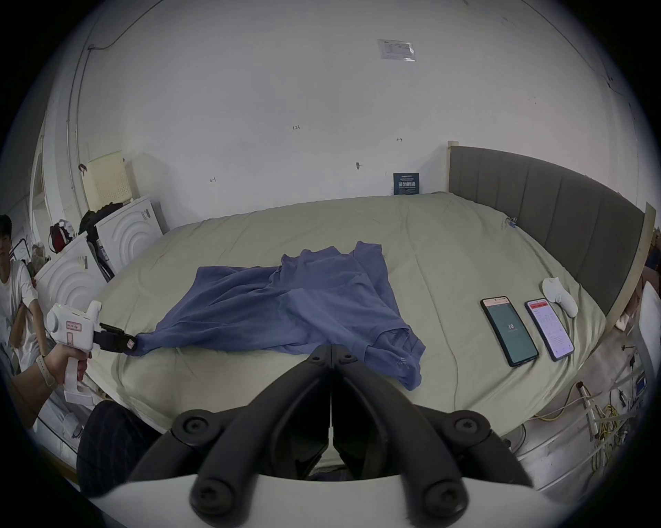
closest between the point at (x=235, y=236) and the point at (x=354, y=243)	The point at (x=354, y=243).
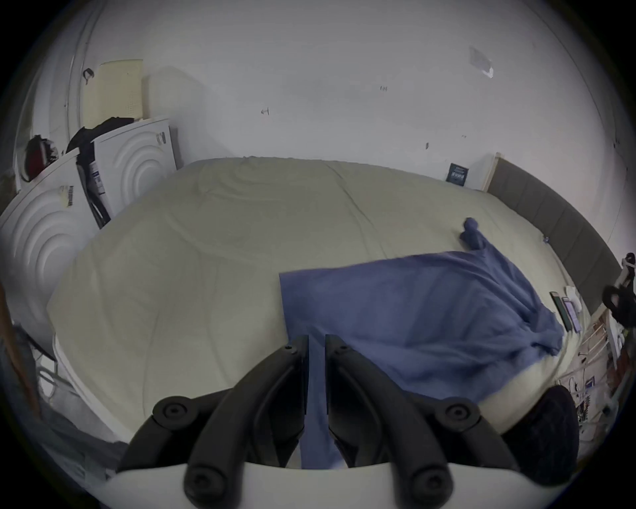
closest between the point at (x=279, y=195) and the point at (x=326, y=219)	The point at (x=326, y=219).
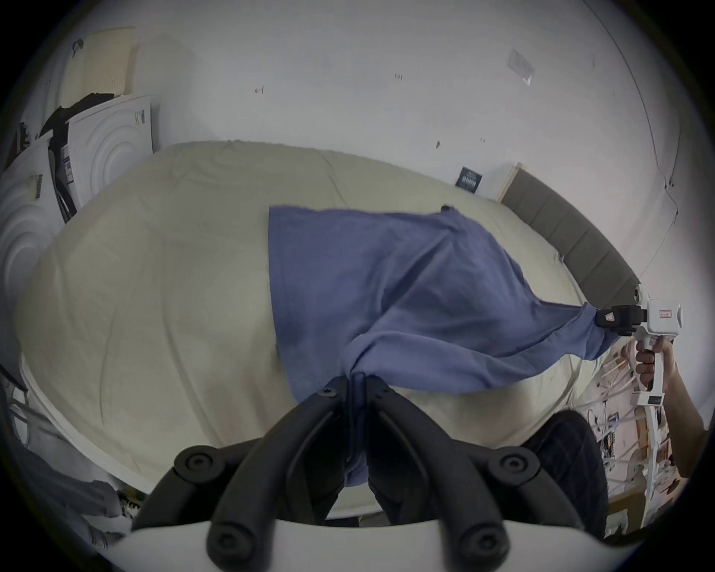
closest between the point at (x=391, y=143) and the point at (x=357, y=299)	The point at (x=357, y=299).
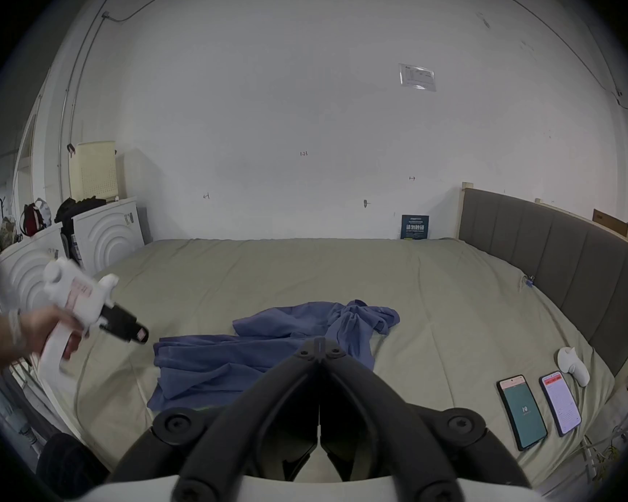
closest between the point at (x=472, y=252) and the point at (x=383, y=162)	The point at (x=472, y=252).
